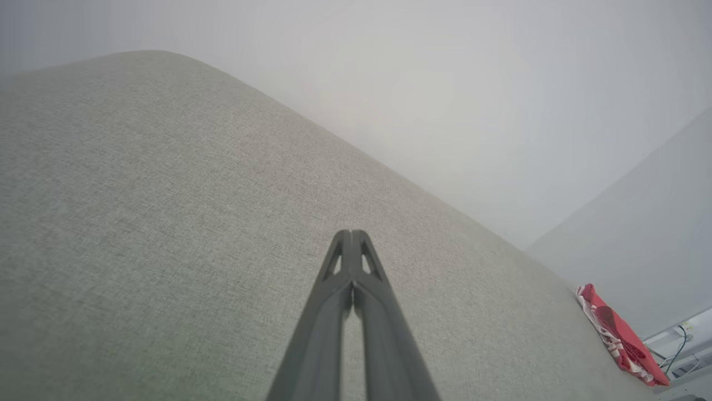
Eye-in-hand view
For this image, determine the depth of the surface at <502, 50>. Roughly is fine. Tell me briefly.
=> 53 cm, roughly.
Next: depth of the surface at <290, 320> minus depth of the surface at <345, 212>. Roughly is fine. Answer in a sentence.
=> My estimate is -11 cm.
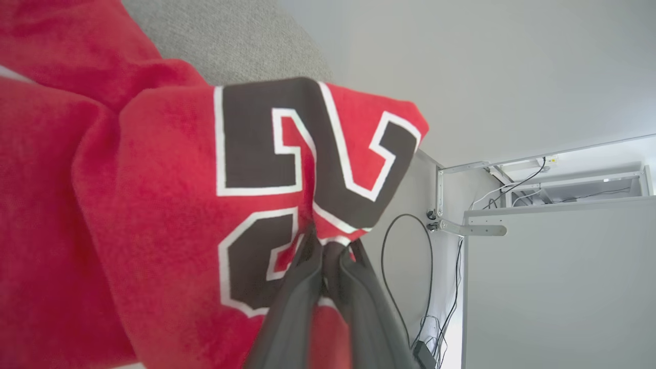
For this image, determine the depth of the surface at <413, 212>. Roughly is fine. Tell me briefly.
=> 107 cm, roughly.
